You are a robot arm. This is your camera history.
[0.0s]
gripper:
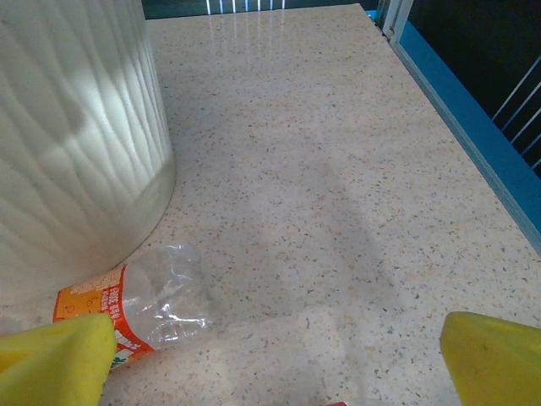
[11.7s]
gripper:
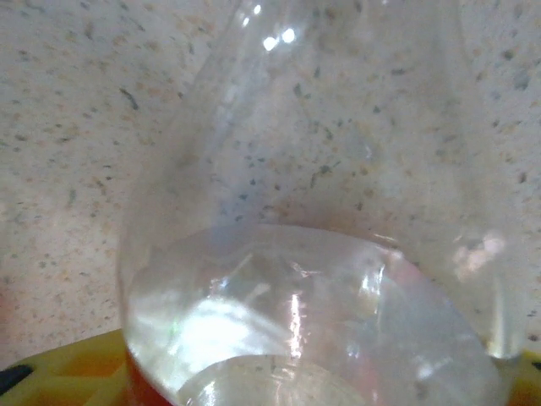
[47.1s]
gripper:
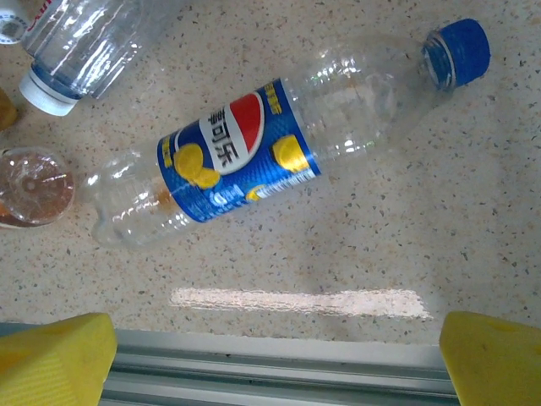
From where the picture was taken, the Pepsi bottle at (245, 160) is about 0.170m away.
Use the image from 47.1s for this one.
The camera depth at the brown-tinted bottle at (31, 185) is 0.230m.
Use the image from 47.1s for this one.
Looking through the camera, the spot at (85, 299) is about 0.268m away.
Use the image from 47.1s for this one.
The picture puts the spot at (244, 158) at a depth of 0.170m.
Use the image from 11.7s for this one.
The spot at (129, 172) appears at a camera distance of 0.112m.
